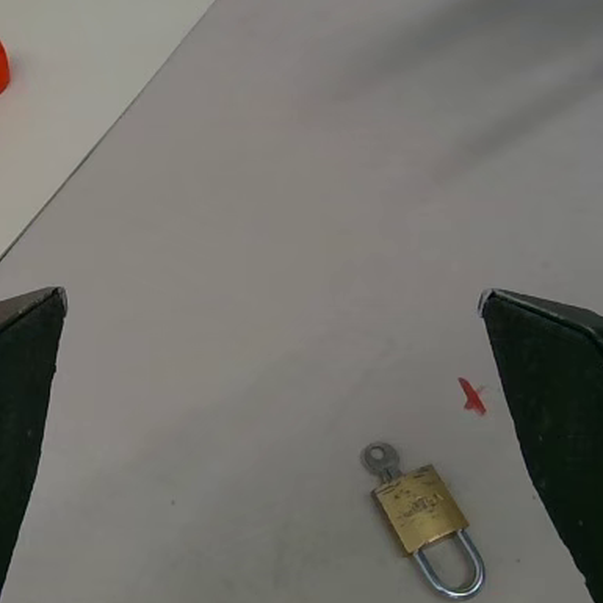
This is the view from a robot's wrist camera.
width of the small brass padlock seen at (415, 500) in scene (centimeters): 2.2
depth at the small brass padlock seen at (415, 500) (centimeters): 19.9
